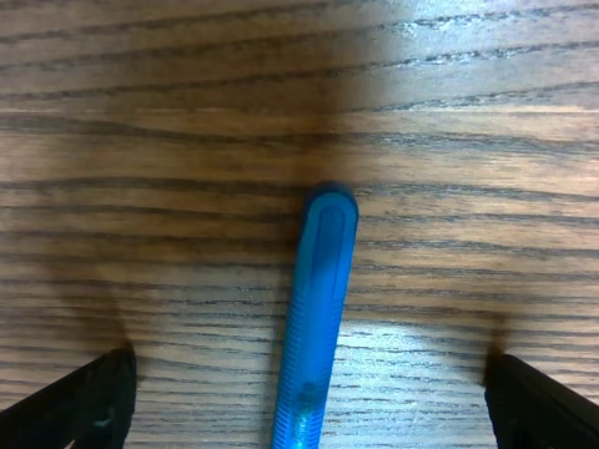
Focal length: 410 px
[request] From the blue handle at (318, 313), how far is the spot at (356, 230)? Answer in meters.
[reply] 0.017 m.
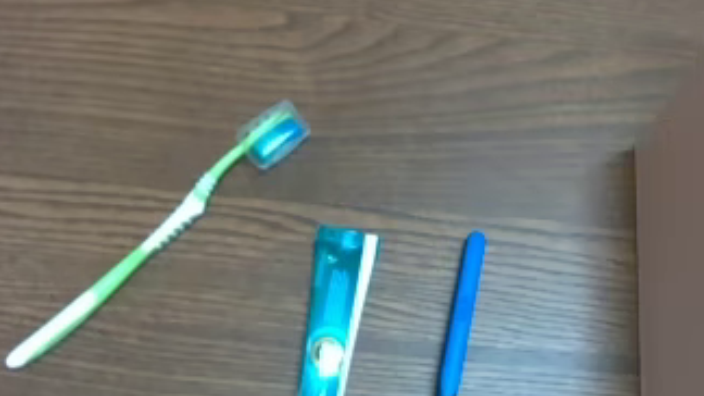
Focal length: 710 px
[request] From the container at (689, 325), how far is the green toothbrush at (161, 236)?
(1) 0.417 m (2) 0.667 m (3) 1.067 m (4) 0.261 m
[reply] 4
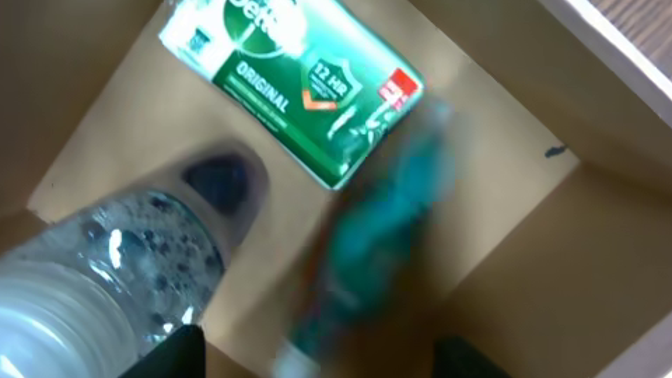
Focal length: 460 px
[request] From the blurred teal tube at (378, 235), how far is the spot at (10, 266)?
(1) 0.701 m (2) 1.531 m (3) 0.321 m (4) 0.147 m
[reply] 4
